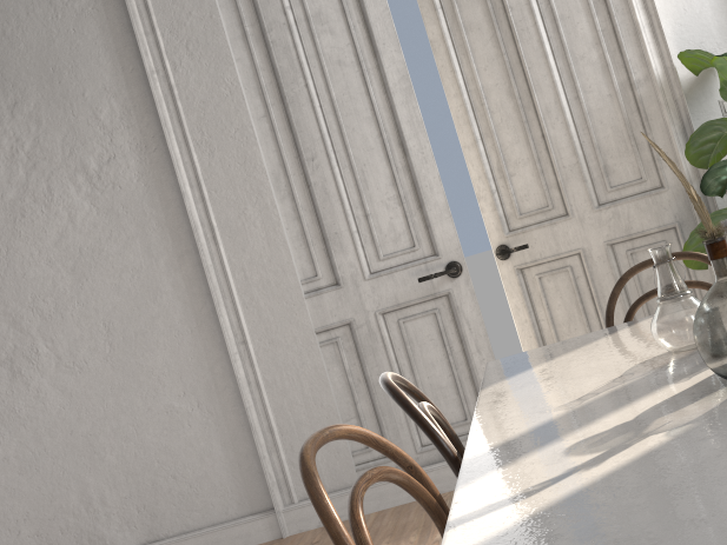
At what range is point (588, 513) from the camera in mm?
1254

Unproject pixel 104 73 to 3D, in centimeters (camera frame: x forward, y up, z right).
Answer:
(510, 97, -126)

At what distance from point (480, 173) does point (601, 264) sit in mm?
767

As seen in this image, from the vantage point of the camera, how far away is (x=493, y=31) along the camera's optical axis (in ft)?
16.7

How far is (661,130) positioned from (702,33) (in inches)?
18.8

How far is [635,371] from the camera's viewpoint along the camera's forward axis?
2071 millimetres

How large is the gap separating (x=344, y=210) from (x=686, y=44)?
1.77 meters

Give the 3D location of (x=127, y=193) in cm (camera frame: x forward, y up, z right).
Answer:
(512, 38, -114)

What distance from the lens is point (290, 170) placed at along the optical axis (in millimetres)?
5026

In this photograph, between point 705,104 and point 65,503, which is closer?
point 705,104

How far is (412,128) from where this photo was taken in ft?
16.1

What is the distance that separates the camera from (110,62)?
5.09 m

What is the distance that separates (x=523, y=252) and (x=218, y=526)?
199 cm

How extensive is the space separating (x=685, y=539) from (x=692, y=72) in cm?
392

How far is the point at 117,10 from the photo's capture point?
200 inches

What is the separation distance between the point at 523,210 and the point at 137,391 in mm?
2086

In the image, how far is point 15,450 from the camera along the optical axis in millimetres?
5273

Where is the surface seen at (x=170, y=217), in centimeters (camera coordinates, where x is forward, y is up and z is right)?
(509, 27, -93)

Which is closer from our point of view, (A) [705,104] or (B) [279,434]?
(A) [705,104]

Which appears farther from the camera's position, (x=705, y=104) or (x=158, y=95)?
(x=158, y=95)

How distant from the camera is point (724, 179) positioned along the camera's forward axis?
165 inches
